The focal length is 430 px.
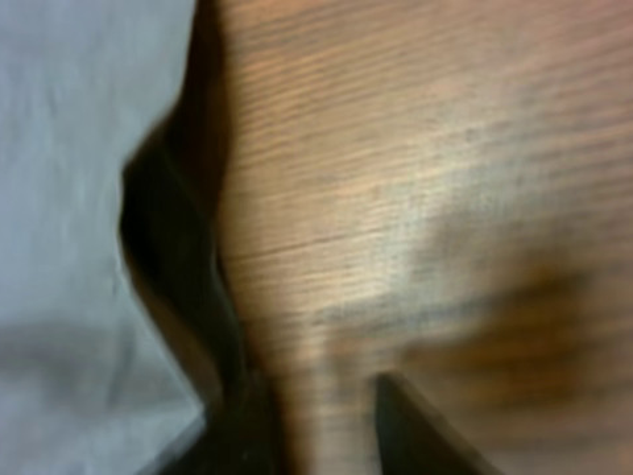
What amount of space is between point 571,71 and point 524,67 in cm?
1.1

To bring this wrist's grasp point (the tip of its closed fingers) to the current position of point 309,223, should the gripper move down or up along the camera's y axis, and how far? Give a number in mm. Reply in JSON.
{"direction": "up", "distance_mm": 39}

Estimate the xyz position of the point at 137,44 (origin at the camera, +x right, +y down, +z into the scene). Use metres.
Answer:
(-0.064, -0.069, 0.153)

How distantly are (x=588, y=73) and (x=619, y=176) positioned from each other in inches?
1.08

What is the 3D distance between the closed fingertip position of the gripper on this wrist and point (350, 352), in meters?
0.032

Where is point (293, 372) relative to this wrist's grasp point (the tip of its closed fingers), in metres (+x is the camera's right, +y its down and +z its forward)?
(-0.007, 0.007, 0.036)

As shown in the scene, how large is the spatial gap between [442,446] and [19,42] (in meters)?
0.206

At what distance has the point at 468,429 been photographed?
11.4 cm

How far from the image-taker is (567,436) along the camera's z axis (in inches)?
4.19

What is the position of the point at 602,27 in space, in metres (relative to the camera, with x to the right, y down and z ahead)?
(0.073, -0.054, 0.107)

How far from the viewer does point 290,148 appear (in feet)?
0.442

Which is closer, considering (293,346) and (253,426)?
(253,426)

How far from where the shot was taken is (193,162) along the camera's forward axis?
0.481 ft

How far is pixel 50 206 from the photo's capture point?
0.160 meters

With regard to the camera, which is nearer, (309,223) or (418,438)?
(418,438)

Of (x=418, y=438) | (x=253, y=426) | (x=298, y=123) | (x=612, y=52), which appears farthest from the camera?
(x=298, y=123)

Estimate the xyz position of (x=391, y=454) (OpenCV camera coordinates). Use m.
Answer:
(0.014, 0.041, 0.081)

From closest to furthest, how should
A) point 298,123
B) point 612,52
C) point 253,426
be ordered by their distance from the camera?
point 253,426, point 612,52, point 298,123

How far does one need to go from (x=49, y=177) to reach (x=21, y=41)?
0.193 feet

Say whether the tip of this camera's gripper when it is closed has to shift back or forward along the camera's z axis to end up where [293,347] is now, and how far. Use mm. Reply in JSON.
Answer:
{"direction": "forward", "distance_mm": 37}

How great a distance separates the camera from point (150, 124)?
146 mm

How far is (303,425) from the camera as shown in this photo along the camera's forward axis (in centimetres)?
13.0

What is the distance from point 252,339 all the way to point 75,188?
8.7 cm

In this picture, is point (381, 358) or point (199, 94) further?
point (199, 94)

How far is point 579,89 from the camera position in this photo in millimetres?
108

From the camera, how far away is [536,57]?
0.112 m

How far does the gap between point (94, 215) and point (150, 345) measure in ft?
0.167
